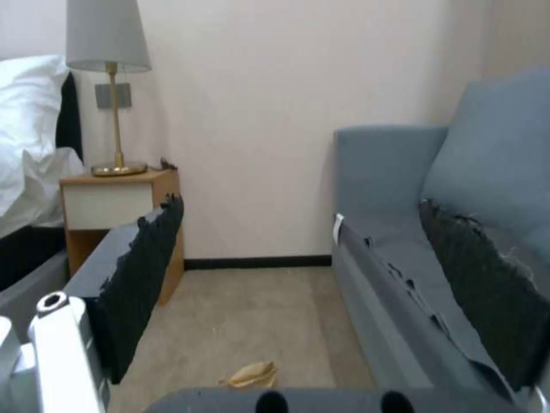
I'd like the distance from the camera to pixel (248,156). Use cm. 148.2 cm
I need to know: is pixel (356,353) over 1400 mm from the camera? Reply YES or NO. NO
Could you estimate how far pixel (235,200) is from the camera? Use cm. 151.4 cm
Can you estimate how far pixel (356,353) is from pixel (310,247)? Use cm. 63.2 cm
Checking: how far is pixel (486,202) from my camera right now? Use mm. 886 mm
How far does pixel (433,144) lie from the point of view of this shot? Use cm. 129.0 cm
